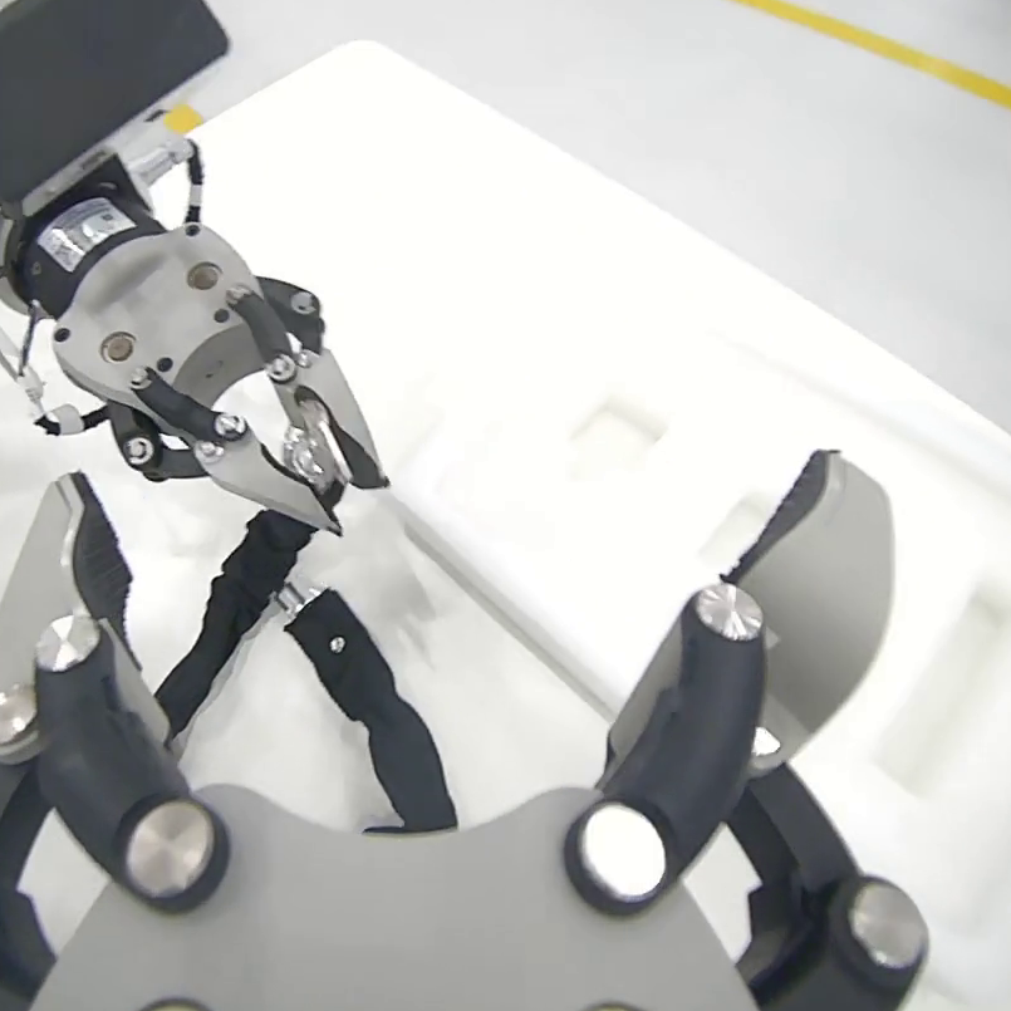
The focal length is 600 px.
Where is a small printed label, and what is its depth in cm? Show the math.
Location: (89, 224)
Endpoints: (50, 254), (115, 206)
Apparent size = sqrt((115 - 50)^2 + (254 - 206)^2) = 81 px
Real size: about 2.9 cm
Depth = focal length * real size / apparent size = 600 * 2.9 / 81 = 21.5 cm
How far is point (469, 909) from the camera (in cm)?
5.2
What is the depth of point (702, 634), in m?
0.077
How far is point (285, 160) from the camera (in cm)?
52.4
